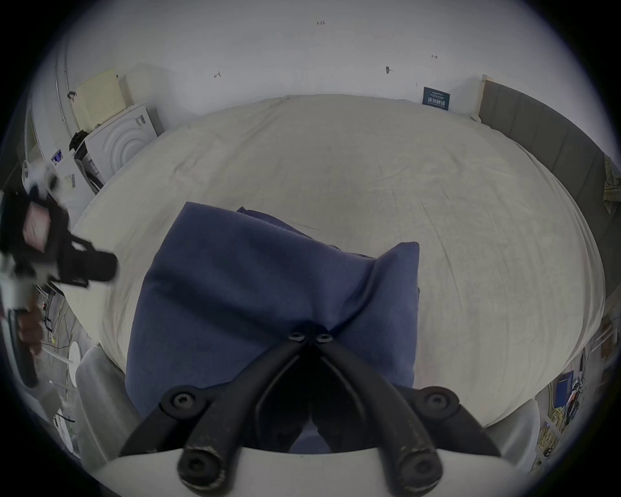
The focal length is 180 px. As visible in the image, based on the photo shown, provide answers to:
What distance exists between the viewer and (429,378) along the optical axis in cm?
9.2

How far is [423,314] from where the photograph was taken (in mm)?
121

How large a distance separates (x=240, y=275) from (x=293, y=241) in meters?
0.04

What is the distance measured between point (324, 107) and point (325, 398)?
672 millimetres

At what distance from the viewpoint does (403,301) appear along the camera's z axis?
0.11 metres

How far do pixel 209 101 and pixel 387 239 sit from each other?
137.7 cm

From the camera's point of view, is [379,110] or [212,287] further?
[379,110]

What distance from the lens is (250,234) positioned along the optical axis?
13.0 cm

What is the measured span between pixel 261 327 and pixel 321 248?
0.07 meters

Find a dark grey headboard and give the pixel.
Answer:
[537, 135]

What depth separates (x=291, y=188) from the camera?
0.22m

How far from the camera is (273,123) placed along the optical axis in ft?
1.30

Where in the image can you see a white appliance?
(116,143)

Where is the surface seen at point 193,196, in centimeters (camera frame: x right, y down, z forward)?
(-17.7, -7.9, 23.4)

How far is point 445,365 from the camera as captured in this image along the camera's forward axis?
0.314 ft

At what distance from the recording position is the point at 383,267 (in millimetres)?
120

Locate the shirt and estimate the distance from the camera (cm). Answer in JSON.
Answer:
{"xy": [228, 286], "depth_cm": 12.0}

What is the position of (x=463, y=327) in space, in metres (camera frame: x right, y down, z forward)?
(0.128, 0.066, 0.109)

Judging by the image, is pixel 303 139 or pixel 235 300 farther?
pixel 303 139

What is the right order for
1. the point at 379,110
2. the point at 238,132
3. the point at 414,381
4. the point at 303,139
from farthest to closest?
the point at 379,110 → the point at 238,132 → the point at 303,139 → the point at 414,381
